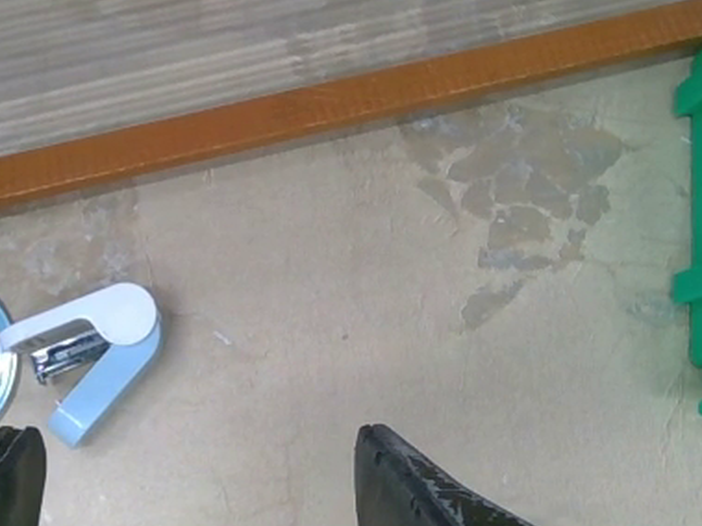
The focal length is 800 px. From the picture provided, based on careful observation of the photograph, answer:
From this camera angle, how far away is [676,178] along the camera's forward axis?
39.3 cm

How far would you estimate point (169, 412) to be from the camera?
33.2cm

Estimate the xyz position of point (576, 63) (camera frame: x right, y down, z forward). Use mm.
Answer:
(97, -87, 372)

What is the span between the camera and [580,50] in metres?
0.37

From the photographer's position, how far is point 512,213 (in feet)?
1.24

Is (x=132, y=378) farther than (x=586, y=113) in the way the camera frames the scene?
No

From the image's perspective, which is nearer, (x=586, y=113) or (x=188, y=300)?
(x=188, y=300)

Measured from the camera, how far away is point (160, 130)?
338mm

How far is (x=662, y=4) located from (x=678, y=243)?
11.6 centimetres

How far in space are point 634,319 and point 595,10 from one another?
14.9 cm

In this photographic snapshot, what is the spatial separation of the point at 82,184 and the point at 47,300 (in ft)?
0.18

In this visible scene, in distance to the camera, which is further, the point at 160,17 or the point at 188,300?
the point at 160,17

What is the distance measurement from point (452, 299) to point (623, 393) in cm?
8.4

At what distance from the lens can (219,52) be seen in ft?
1.23

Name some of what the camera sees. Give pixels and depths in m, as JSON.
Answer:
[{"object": "blue stapler", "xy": [93, 349], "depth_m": 0.313}]

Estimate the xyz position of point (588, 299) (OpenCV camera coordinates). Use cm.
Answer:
(10.3, 1.7, 37.2)

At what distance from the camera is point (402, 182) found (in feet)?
1.22

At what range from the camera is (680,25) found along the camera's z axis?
1.262 feet
